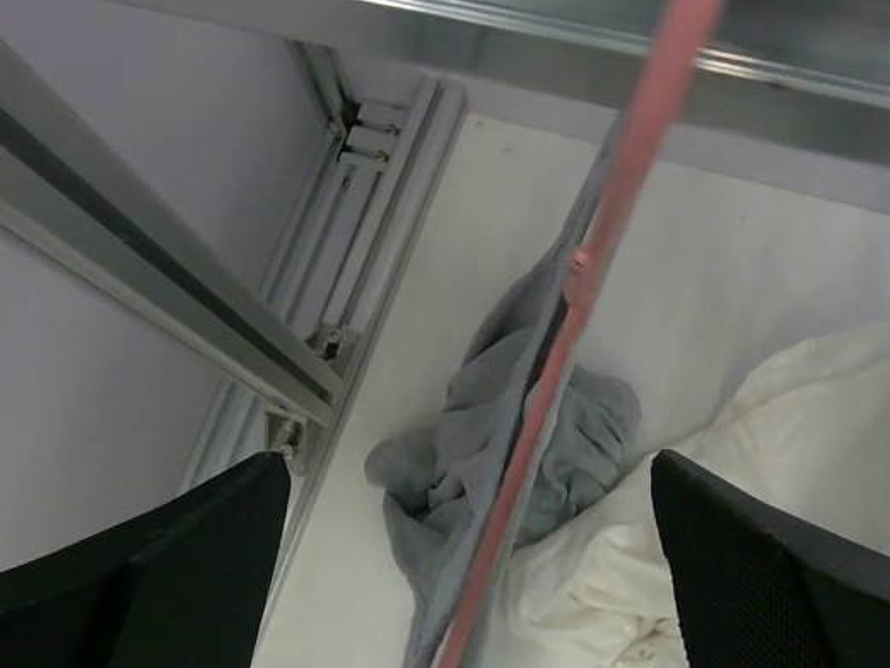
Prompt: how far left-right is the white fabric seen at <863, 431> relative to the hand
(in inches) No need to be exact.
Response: From here, 10 inches right.

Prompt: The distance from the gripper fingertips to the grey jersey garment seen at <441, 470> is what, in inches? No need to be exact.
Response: About 14 inches straight-line.

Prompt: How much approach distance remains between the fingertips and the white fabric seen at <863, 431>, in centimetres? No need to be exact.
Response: Still 17 centimetres.

